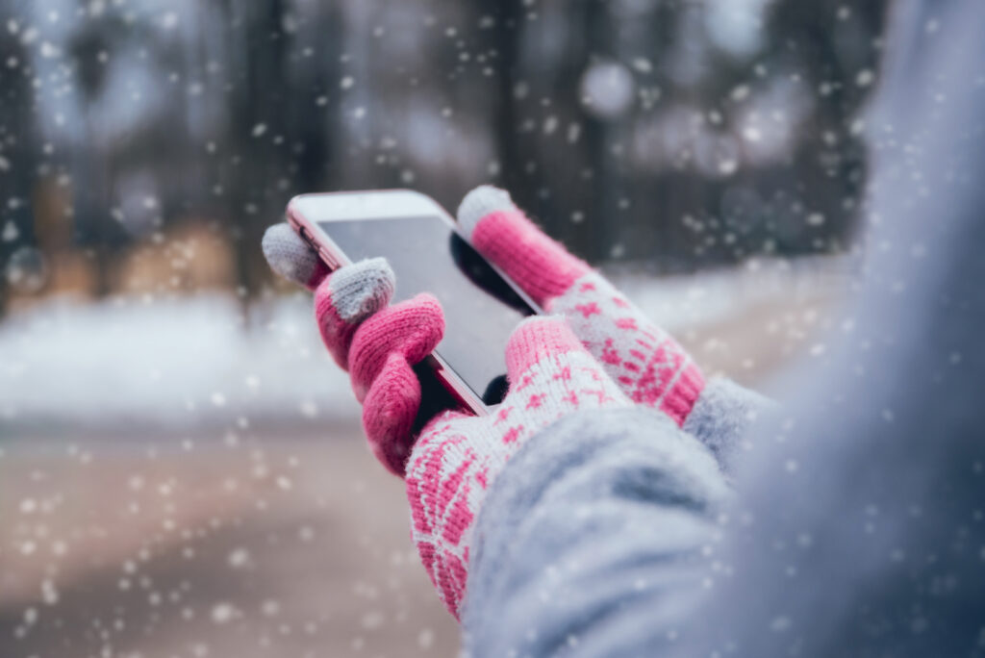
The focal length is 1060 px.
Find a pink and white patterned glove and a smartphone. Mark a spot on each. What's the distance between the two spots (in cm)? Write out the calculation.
Pink and white patterned glove: at (494, 441), depth ≈ 37.1 cm
Smartphone: at (426, 272), depth ≈ 53.2 cm
Gap across the image ≈ 7.5 cm
Depth gap = 53.2 − 37.1 = 16.1 cm
Total distance = √(gap across the image² + depth gap²) = √(7.5² + 16.1²) = 17.8 cm
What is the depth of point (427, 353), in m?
0.473
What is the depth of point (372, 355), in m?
0.465
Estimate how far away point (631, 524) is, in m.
0.292
